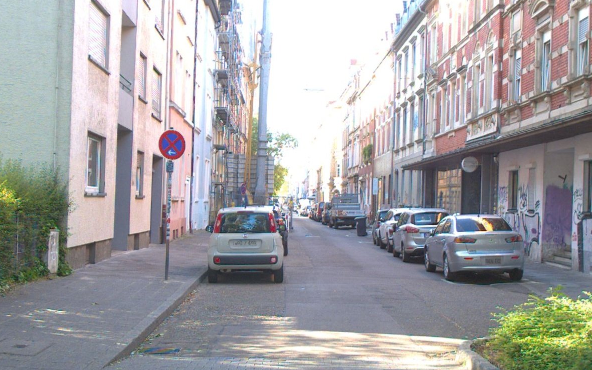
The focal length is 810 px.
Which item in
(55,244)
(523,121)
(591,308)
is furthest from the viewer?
(523,121)

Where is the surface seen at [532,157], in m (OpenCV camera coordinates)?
(7.39, -0.81, 25.51)

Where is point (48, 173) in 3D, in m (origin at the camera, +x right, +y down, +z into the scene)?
(-4.77, -0.22, 15.36)

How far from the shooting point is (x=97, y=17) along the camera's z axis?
17858 millimetres

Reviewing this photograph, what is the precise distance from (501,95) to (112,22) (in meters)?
15.6

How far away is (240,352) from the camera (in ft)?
29.3

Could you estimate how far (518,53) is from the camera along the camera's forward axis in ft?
91.9

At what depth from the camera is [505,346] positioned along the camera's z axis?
7.97 metres

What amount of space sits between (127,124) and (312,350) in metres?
13.7

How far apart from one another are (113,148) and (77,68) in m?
4.10

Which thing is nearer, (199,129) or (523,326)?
(523,326)

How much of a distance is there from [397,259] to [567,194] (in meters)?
5.41

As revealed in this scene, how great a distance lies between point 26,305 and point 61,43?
6.48m

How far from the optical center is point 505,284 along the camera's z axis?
17872 mm

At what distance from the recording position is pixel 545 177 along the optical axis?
24310 mm

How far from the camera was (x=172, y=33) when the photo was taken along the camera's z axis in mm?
29069

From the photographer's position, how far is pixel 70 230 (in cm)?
1557

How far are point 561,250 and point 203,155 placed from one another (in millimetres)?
22173

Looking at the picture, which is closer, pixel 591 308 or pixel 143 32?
pixel 591 308

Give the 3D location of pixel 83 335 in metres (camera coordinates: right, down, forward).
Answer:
(-2.38, 1.61, 8.94)

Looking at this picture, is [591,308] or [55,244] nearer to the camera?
[591,308]

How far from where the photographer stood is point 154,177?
28.5 m

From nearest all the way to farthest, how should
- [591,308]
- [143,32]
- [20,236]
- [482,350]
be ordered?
[482,350] → [591,308] → [20,236] → [143,32]
